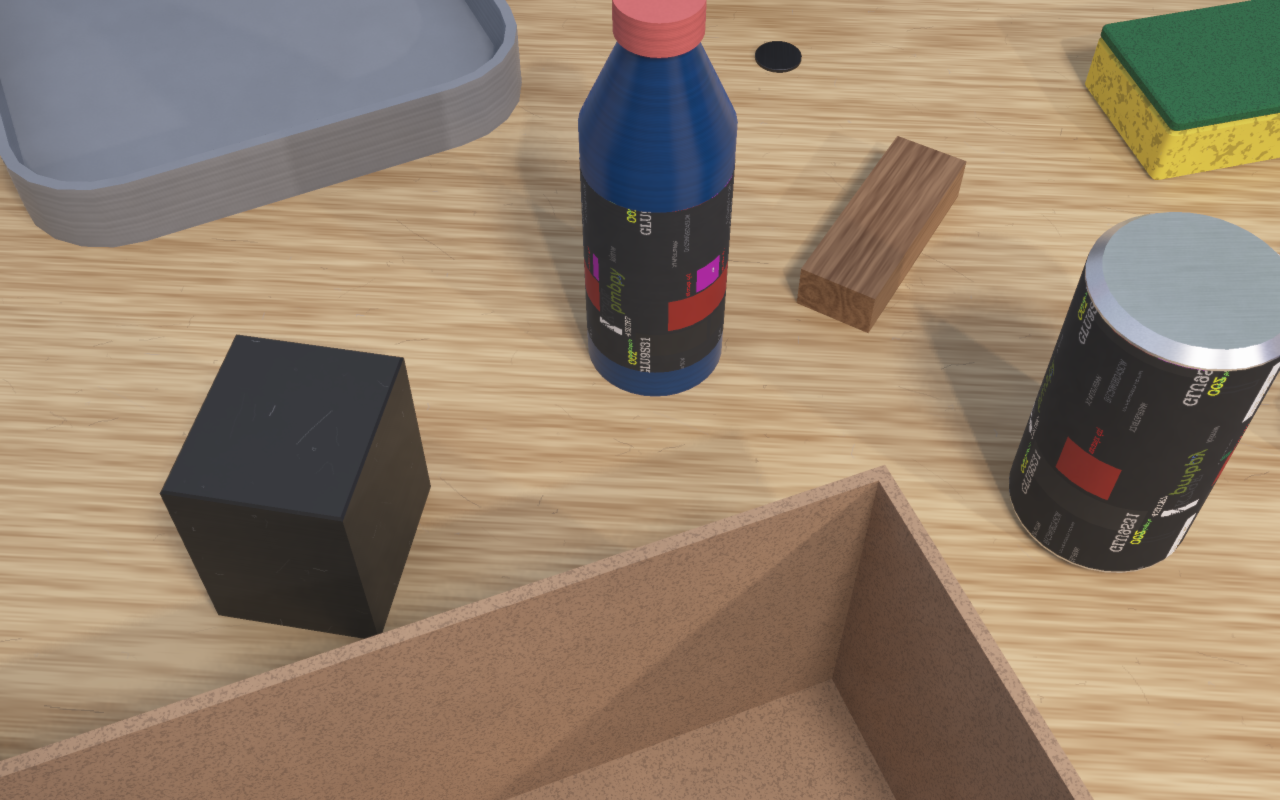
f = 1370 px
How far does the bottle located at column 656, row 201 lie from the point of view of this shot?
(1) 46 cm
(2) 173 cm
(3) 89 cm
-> 1
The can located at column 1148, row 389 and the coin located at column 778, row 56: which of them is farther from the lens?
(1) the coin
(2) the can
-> 1
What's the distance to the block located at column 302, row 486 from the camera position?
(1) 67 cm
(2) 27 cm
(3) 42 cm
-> 3
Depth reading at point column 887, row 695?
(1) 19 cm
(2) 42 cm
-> 2
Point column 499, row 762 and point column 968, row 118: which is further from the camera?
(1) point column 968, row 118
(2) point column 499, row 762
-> 1
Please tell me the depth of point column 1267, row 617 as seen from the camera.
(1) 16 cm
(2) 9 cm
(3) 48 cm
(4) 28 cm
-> 3
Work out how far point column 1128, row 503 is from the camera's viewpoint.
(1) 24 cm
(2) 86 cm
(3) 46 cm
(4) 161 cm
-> 3
